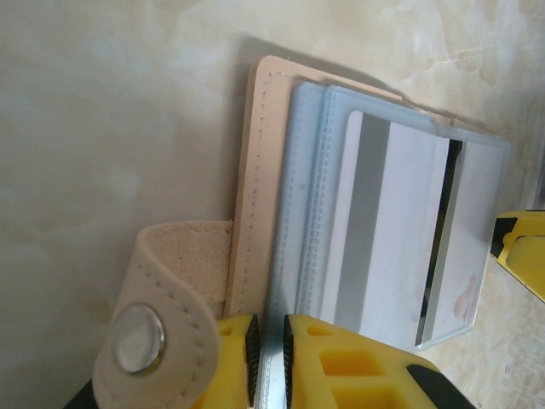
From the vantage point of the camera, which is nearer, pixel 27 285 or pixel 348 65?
pixel 27 285

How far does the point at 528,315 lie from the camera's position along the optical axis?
0.284 meters

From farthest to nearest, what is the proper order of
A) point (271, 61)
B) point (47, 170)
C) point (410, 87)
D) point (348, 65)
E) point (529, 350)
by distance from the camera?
1. point (529, 350)
2. point (410, 87)
3. point (348, 65)
4. point (271, 61)
5. point (47, 170)

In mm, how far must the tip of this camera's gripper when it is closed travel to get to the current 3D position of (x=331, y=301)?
21

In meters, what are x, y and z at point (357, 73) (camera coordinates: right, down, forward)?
(0.029, -0.042, 0.106)

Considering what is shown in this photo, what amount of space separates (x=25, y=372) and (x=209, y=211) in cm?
4.9

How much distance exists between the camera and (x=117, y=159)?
0.224 feet

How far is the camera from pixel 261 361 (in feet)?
0.298

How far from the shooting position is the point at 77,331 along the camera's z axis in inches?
2.72

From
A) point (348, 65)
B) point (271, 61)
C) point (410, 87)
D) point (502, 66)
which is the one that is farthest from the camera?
point (502, 66)

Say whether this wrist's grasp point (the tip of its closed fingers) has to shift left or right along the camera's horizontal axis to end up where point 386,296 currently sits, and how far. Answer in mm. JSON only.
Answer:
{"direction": "right", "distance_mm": 41}

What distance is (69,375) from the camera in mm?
70

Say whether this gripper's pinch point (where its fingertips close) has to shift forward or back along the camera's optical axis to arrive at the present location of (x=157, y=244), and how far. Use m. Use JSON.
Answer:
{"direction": "back", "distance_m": 0.019}

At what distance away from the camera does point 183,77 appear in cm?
7.3

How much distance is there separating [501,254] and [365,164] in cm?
13.1

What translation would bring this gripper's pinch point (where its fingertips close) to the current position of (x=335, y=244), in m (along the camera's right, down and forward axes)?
(0.019, -0.023, 0.003)

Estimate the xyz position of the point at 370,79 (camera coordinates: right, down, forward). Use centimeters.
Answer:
(3.4, -4.2, 11.0)

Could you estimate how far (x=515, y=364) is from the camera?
0.937ft

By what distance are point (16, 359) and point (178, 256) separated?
0.117ft

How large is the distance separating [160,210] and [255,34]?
4.9cm

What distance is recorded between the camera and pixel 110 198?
6.9 centimetres

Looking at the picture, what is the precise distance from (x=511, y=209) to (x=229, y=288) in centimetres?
21.0

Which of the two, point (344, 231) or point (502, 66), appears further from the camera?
point (502, 66)

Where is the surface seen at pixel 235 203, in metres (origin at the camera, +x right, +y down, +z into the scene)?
(-0.008, -0.001, 0.087)

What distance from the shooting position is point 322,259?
3.75 inches
